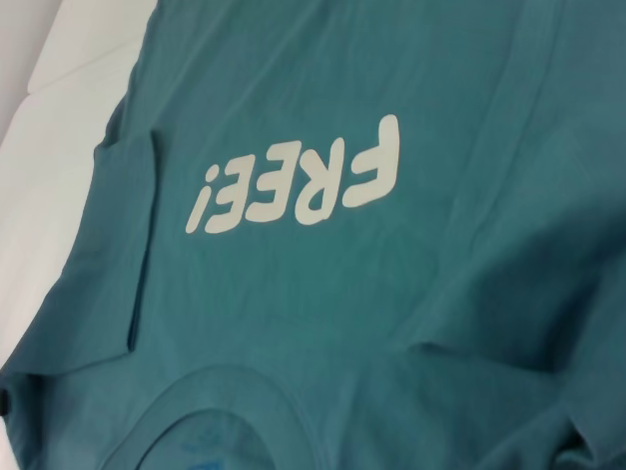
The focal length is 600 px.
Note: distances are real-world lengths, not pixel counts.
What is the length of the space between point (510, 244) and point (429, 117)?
0.362ft

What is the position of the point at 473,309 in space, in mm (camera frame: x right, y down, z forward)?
(56, 26, 210)

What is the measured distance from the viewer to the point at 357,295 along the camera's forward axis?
0.287 metres

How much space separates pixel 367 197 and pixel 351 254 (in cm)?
3.1

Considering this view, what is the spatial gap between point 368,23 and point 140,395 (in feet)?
0.872

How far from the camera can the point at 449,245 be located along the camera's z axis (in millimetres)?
261

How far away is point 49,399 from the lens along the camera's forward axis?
0.452m

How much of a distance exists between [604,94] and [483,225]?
6.6 cm

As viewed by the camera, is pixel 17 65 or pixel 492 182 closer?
pixel 492 182

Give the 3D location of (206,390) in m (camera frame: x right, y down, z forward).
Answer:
(-0.059, 0.086, 0.335)

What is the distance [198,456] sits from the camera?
31.8cm

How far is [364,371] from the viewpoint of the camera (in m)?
0.266

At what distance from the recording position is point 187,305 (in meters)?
0.381

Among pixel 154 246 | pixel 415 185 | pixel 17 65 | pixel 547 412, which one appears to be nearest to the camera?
pixel 547 412

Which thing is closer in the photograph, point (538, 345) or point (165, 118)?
point (538, 345)

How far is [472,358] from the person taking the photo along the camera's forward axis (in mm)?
230

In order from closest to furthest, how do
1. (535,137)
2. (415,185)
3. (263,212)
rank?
1. (535,137)
2. (415,185)
3. (263,212)

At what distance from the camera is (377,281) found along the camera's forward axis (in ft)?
0.925

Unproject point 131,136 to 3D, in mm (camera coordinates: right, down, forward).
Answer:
(-154, -83, 518)

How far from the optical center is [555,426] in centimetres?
20.1

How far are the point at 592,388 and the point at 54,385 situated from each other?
0.387 metres

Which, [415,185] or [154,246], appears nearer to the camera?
[415,185]

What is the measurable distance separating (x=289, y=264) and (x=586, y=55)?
0.174 m
